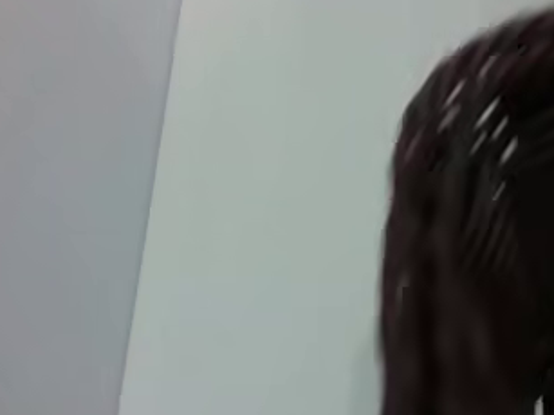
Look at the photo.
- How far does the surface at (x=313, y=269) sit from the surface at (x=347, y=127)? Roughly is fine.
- 0.07 m
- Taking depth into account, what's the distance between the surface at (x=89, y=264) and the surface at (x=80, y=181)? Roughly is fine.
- 0.03 m
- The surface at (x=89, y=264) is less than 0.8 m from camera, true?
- yep
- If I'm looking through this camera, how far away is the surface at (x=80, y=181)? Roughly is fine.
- 0.40 m
